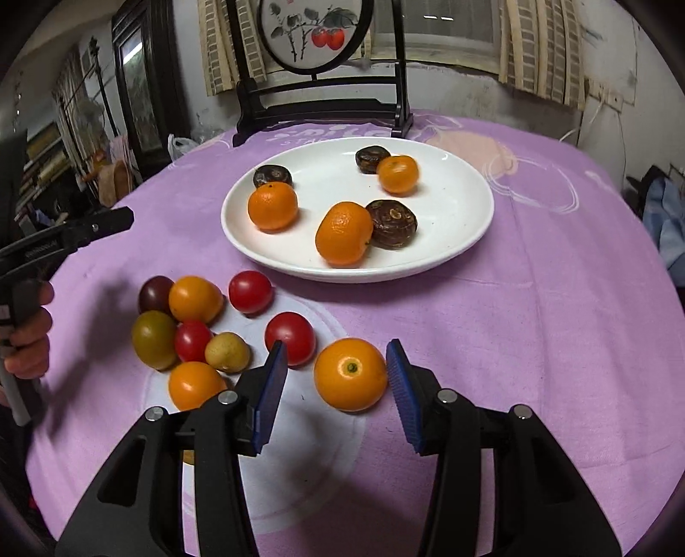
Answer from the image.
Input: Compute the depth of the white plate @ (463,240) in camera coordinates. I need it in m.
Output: I'd say 0.166 meters.
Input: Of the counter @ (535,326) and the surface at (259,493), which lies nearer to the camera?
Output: That would be the surface at (259,493).
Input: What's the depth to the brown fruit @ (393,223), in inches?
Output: Looks like 7.5 inches.
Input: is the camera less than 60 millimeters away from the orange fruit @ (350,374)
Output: Nope.
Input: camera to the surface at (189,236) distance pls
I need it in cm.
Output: Approximately 25.8 centimeters.
